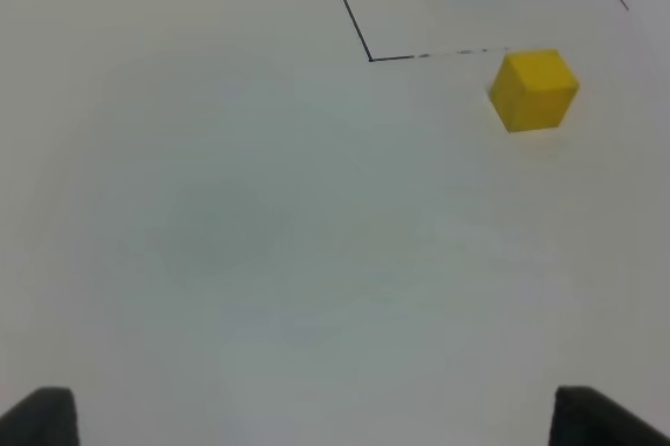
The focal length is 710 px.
From the look of it, the yellow cube located at (535, 87) is 480 millimetres from the camera.
Width-wise, the yellow cube located at (535, 87) comes in at 59 millimetres.
